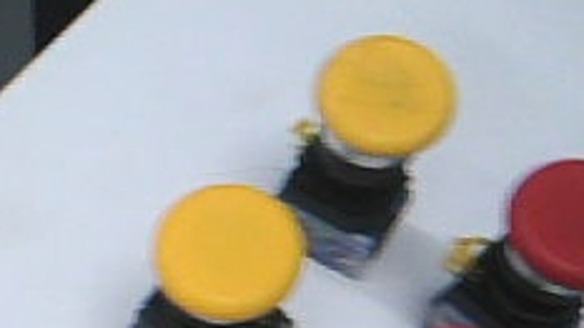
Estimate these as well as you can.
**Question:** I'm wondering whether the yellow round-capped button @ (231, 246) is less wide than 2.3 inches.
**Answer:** yes

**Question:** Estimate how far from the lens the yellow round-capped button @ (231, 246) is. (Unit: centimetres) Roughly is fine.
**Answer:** 30 centimetres

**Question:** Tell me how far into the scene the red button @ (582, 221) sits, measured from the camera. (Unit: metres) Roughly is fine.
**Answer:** 0.31 metres

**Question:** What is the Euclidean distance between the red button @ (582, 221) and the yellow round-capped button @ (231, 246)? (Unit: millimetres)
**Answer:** 90 millimetres

